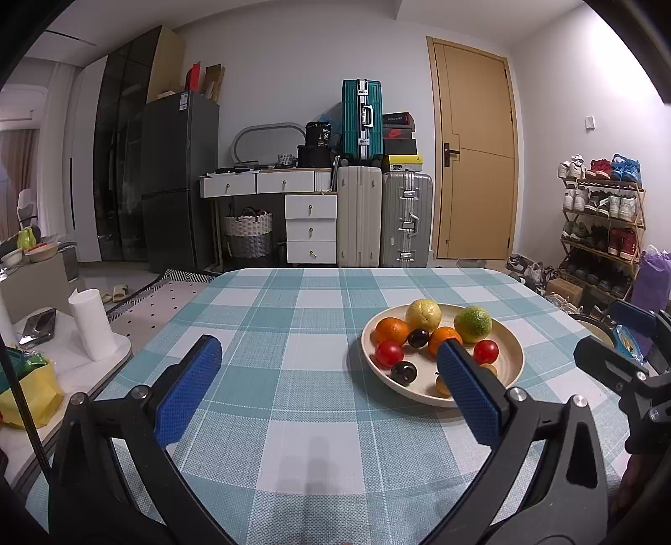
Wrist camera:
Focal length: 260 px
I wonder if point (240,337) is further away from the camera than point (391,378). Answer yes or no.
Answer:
Yes.
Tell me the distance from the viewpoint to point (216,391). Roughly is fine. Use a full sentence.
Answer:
In this image, the depth of point (216,391) is roughly 231mm.
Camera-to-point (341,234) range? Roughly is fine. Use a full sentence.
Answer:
The estimated depth of point (341,234) from the camera is 2039mm.
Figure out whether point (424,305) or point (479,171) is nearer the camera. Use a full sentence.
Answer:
Comparing how far point (479,171) and point (424,305) are from the camera, the nearer is point (424,305).
